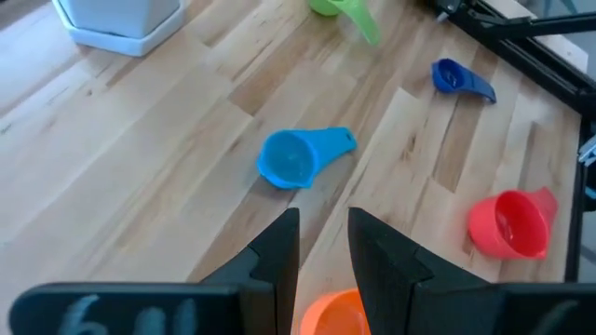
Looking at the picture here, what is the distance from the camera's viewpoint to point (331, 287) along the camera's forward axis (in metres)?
0.306

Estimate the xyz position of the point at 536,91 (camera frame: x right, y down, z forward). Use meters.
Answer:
(0.415, -0.138, 0.523)

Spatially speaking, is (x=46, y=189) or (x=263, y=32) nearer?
(x=46, y=189)

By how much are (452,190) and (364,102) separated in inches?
6.39

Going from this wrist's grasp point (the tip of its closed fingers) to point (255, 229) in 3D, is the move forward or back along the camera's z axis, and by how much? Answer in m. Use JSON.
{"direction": "forward", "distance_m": 0.195}

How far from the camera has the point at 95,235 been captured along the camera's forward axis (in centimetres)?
26.3

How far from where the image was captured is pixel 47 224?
25.6 centimetres

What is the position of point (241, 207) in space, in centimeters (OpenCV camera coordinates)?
(-5.9, 3.8, 30.8)

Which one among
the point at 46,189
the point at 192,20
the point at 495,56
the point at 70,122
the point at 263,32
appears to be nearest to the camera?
the point at 46,189

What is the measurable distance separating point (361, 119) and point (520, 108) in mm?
304

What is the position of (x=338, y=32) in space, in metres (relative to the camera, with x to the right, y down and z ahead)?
(0.055, -0.199, 0.433)

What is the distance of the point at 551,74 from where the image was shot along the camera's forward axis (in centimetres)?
52.4

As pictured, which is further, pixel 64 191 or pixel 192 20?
pixel 192 20

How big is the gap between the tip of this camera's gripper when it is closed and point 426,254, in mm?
44

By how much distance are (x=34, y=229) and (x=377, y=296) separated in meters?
0.300

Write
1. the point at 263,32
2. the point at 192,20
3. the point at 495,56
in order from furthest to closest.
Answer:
the point at 495,56
the point at 263,32
the point at 192,20

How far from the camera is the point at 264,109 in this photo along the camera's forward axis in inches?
13.96

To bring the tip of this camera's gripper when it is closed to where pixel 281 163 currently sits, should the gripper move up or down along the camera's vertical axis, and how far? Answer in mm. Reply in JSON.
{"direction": "up", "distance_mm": 26}

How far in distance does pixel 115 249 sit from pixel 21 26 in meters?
0.251

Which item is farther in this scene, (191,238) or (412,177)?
(412,177)

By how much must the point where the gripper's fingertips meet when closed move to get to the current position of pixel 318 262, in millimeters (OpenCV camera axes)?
(9, 77, 201)

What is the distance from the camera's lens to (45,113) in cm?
28.5

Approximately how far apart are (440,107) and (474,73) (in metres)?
0.085

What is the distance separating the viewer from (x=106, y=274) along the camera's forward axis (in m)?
0.256

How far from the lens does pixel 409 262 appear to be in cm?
6.6

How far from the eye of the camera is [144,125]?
308mm

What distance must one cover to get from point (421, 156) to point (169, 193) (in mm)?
308
